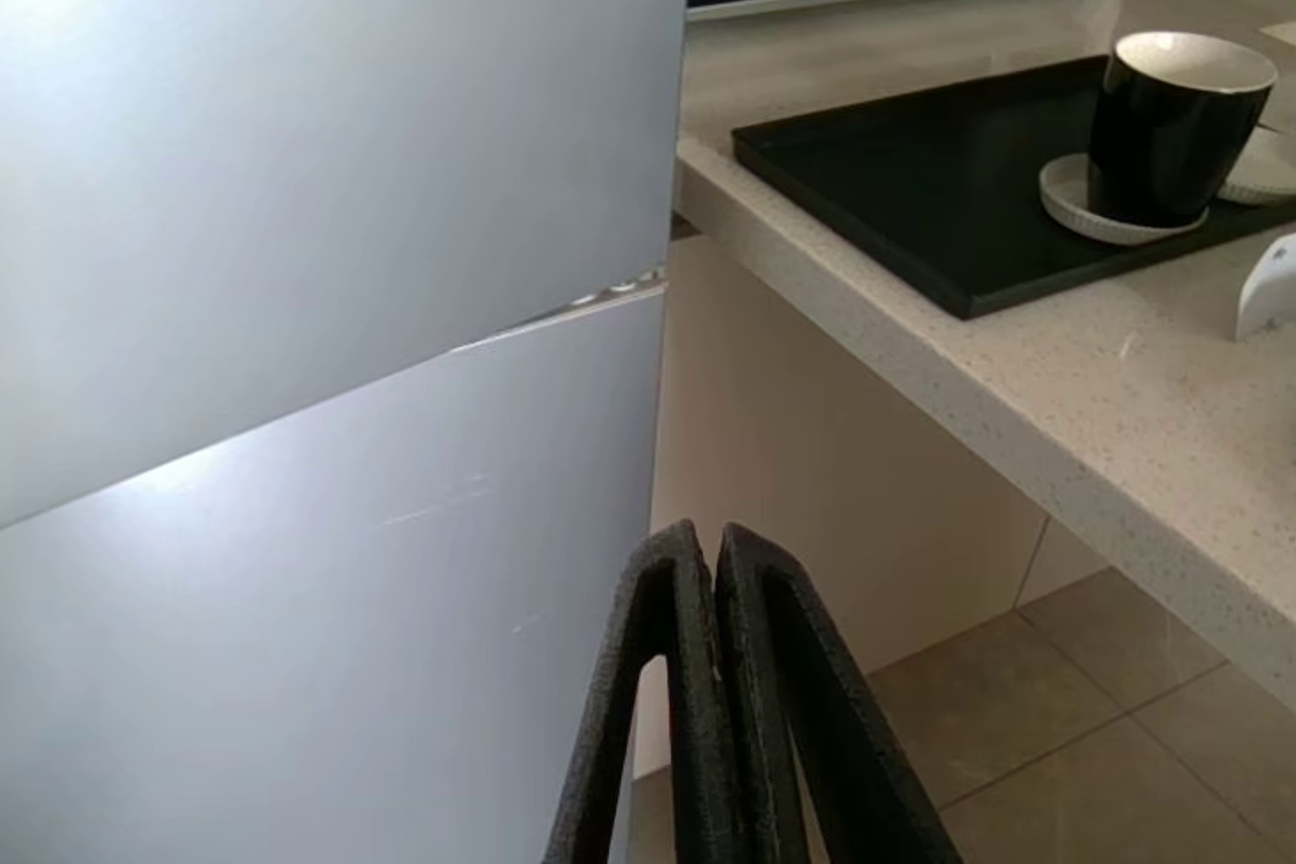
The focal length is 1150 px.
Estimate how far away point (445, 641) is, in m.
0.88
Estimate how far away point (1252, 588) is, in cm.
49.0
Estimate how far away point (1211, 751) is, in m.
1.48
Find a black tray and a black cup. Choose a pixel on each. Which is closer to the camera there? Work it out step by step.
Black tray: pixel (912, 167), depth: about 75.7 cm
Black cup: pixel (1187, 84), depth: about 66.6 cm
Compare the depths: 66.6 < 75.7
Closer: black cup
